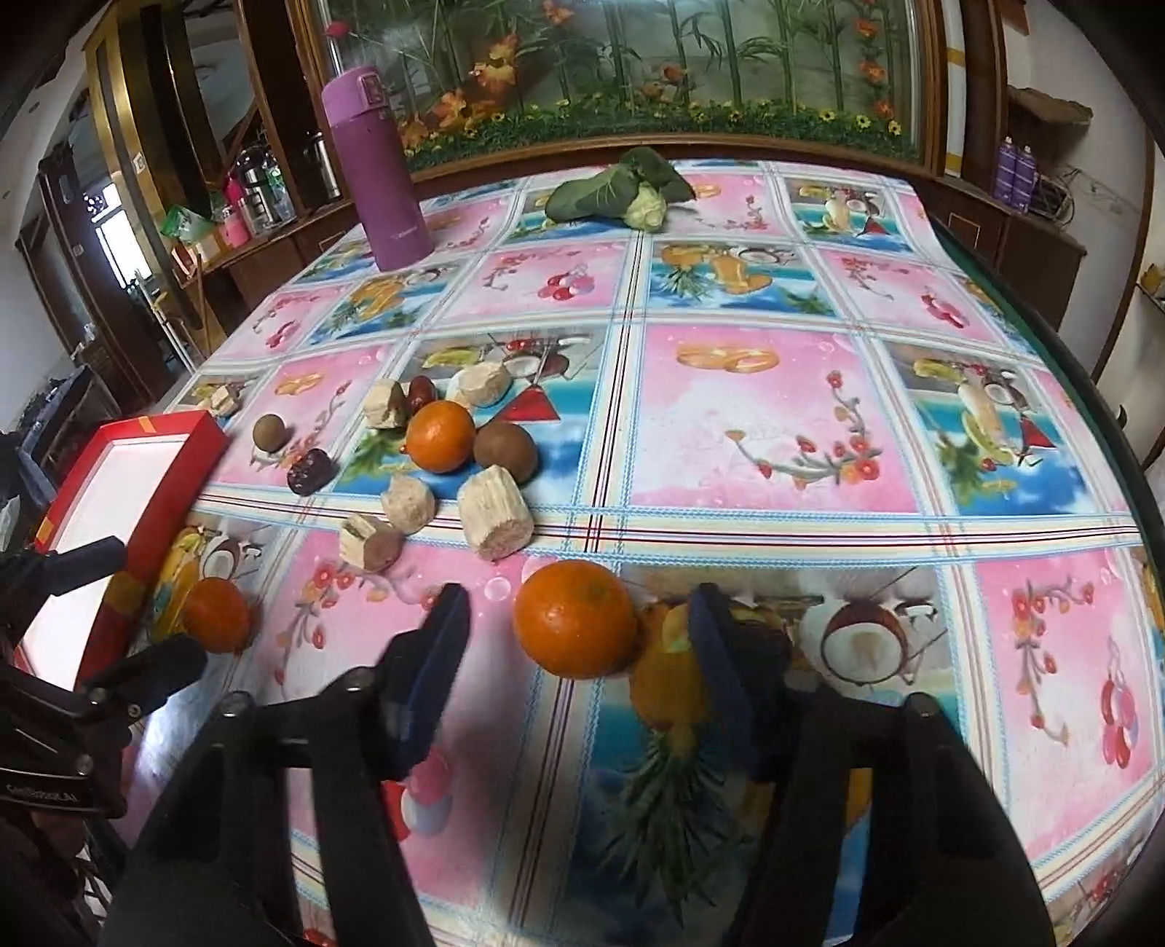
> Let me know whether the brighter orange at pixel 576,623 exceeds 0.018 meters in width. (yes/no)
yes
> How far back from the lens is the brighter orange at pixel 576,623?
The camera is 0.112 meters from the brighter orange at pixel 576,623.
